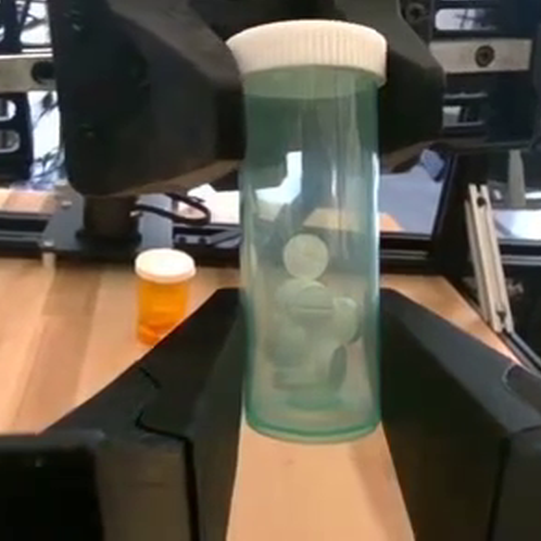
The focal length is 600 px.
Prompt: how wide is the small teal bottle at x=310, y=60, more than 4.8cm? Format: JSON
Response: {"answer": false}

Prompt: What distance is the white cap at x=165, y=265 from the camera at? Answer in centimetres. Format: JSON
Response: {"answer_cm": 47.0}

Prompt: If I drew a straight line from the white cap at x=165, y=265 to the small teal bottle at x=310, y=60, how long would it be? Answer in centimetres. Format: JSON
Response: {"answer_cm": 38.9}

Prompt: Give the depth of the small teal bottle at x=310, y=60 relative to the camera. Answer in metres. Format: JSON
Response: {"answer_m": 0.093}

